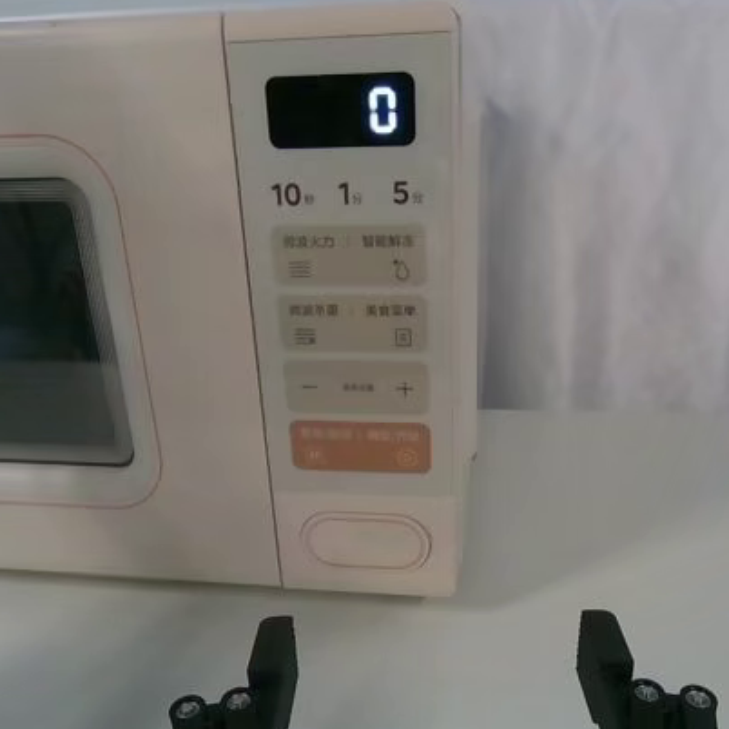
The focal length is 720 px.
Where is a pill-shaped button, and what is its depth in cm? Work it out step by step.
Location: (365, 543)
Edges: (301, 538), (430, 543)
Size in the image = sqrt((430 - 301)^2 + (543 - 538)^2) = 129 px
Physical size: about 5.7 cm
Distance = focal length * physical size / size in the image = 720 * 5.7 / 129 = 31.8 cm
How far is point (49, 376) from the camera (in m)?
0.311
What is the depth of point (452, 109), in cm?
24.5
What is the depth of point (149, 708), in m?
0.284
